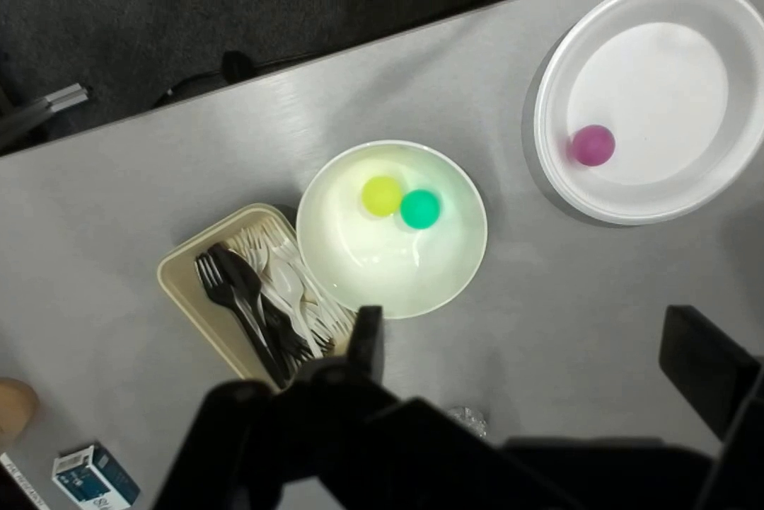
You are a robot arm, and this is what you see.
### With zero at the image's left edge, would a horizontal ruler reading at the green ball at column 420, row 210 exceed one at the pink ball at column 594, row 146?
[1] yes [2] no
2

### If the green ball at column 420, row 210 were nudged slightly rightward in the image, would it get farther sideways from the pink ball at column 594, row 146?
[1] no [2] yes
1

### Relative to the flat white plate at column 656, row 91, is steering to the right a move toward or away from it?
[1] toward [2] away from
1

